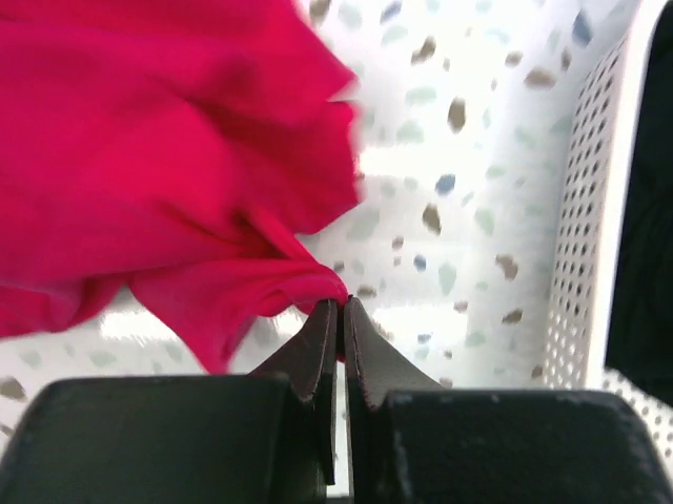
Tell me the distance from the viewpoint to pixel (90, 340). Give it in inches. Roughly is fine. 11 inches.
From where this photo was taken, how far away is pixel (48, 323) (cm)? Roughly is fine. Approximately 25 centimeters.
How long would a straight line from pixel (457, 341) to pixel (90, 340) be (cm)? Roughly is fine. Somewhere around 25 centimeters.
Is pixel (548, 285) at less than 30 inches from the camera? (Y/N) Y.
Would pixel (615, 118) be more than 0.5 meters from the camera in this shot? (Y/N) N.
